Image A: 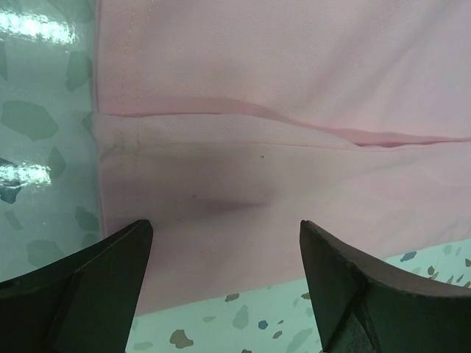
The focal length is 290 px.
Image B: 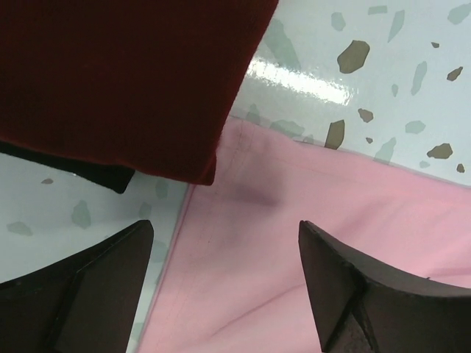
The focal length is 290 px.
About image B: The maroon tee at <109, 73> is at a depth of 3.3 inches.
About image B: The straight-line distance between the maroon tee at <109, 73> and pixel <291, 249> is 5.9 inches.
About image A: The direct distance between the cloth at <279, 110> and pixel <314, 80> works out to 1.1 inches.
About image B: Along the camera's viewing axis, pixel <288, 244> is 7.3 inches out.
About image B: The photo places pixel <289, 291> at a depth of 7.9 inches.
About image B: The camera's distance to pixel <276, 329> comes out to 8.4 inches.
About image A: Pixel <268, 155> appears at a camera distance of 6.6 inches.
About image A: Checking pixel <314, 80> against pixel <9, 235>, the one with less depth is pixel <9, 235>.
